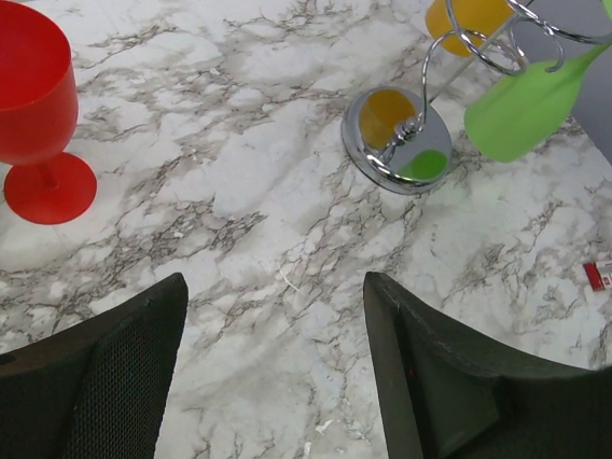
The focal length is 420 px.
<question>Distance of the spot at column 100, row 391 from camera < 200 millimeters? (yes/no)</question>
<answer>Yes.</answer>
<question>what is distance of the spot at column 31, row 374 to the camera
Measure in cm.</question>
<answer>6.2 centimeters.</answer>
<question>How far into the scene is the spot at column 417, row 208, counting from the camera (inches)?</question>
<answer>20.0 inches.</answer>
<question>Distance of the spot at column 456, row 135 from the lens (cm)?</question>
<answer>57.8 centimeters.</answer>
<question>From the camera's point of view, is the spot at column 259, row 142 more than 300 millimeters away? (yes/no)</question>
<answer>Yes.</answer>
